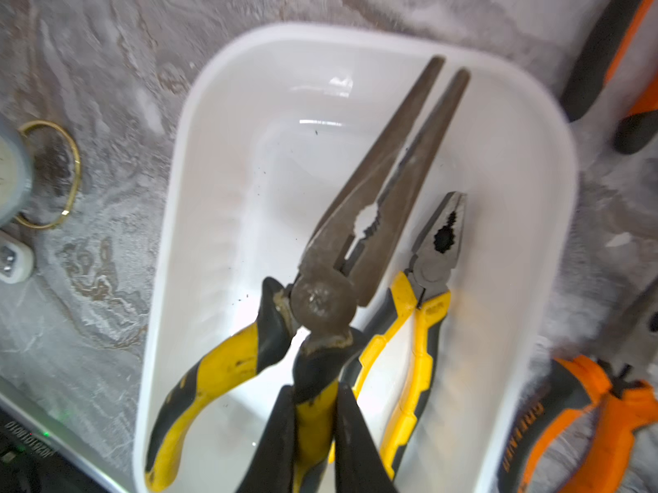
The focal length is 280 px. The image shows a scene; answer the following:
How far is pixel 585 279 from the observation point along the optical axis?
6.70 inches

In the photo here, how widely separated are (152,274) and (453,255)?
202 millimetres

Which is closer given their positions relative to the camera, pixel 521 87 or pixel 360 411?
pixel 360 411

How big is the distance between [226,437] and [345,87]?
236 millimetres

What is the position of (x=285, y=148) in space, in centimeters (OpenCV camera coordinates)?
(-2.9, -5.9, 17.7)

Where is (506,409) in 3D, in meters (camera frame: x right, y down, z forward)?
(0.075, 0.065, 0.122)

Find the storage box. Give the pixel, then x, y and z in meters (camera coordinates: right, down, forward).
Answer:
(160, 298), at (-0.077, 0.022, 0.123)

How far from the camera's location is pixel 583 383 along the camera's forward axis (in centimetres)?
15.9

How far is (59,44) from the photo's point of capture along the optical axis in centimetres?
18.3

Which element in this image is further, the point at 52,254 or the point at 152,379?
the point at 52,254

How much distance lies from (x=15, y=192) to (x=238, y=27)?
0.17 meters

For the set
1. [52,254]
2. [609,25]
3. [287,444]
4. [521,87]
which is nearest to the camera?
[287,444]

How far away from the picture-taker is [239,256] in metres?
0.19

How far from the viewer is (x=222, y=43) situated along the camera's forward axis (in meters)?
0.17

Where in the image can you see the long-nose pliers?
(382,184)

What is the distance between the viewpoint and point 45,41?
0.603 ft

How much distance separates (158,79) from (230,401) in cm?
21.6

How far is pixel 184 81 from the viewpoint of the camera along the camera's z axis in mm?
179

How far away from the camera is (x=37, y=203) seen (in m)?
0.20
